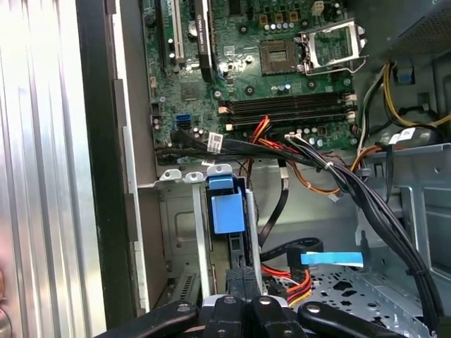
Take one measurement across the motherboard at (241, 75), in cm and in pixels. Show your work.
Real size ≈ 23.2 cm
Edge pixels: (149, 82), (346, 69)
Size in pixels = √((346 − 149)² + (82 − 69)²) = 197 px
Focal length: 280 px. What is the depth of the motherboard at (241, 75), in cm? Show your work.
Depth = focal length × real size / size in pixels = 280 × 23.2 / 197 = 33.0 cm
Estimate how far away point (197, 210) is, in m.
0.20
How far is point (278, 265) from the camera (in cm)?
35.0
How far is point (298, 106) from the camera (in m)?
0.33
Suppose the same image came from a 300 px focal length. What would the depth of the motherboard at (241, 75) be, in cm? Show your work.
Depth = focal length × real size / size in pixels = 300 × 23.2 / 197 = 35.3 cm
